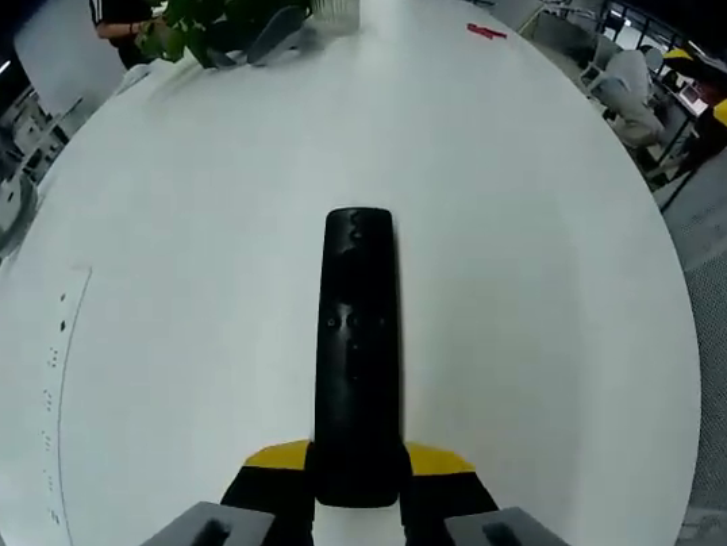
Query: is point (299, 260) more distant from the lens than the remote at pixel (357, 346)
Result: Yes.
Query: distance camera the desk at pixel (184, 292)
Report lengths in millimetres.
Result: The camera is 162 mm from the desk at pixel (184, 292).
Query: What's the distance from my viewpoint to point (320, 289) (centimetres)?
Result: It's about 13.3 cm away.
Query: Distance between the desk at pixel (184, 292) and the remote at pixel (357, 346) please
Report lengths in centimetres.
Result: About 12.5 cm apart.
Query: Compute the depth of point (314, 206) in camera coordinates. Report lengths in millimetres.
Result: Approximately 186 mm.
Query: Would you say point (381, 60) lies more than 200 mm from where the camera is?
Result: Yes.
